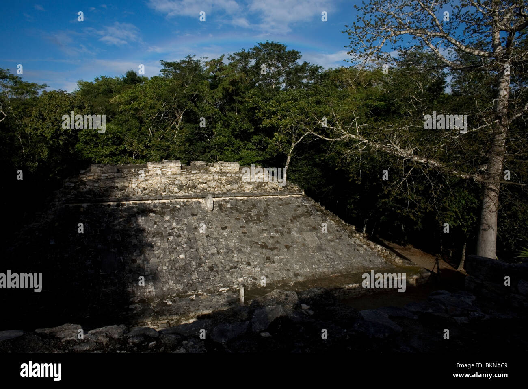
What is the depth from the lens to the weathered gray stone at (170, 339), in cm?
374.0
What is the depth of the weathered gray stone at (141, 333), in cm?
388.7
